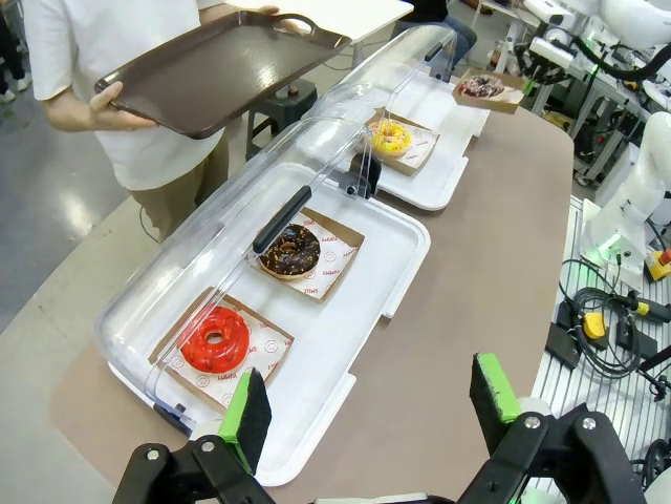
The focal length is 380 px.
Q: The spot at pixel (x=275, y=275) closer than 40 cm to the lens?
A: No.
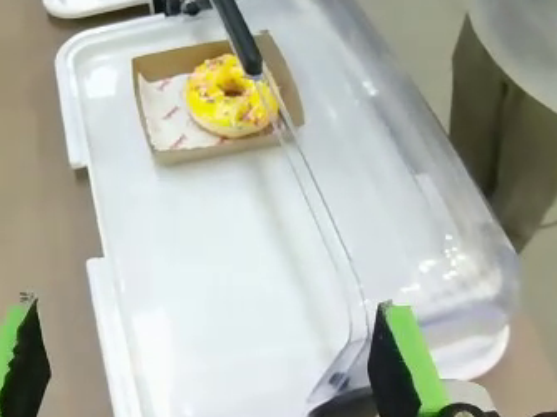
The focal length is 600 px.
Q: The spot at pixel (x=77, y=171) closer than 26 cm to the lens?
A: No.
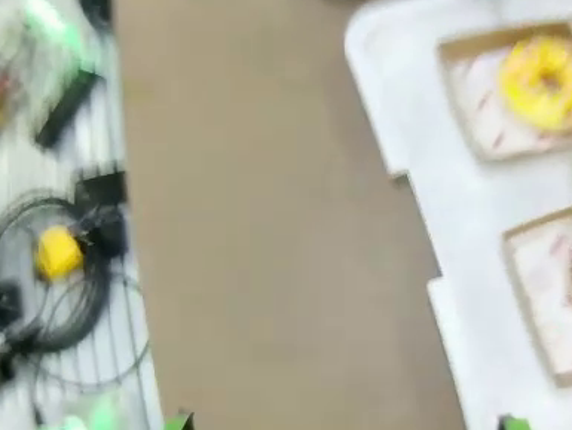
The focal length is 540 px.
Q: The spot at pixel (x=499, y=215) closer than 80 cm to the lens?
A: Yes.
